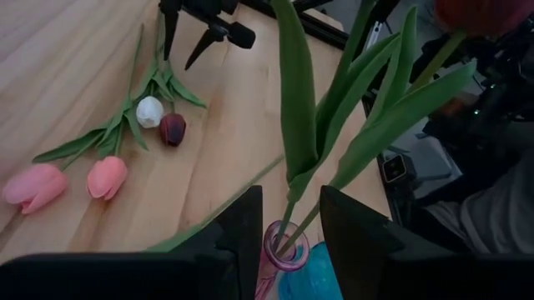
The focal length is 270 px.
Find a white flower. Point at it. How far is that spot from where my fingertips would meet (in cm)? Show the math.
Where the fingertips would meet: at (293, 199), depth ≈ 11.0 cm
White flower: at (148, 112), depth ≈ 34.7 cm
Forward = object depth − fingertip depth = 34.7 − 11.0 = 23.7 cm
Right of the fingertips ≈ -16.4 cm
Down from the fingertips ≈ -7.0 cm
Distance = √(forward² + right² + down²) = √(23.7² + (-16.4)² + (-7.0)²) = 29.7 cm
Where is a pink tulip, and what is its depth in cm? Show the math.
Pixel: (36, 187)
Edge pixels: (25, 170), (45, 203)
Span in pixels = √((45 − 25)² + (203 − 170)²) = 39 px
True span ≈ 3.6 cm
Depth = focal length × true span / span in pixels = 270 × 3.6 / 39 = 24.9 cm
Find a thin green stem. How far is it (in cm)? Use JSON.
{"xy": [75, 157], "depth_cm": 30.4}
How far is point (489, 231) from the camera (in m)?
0.650
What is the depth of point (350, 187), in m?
0.459
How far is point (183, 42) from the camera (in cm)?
49.6
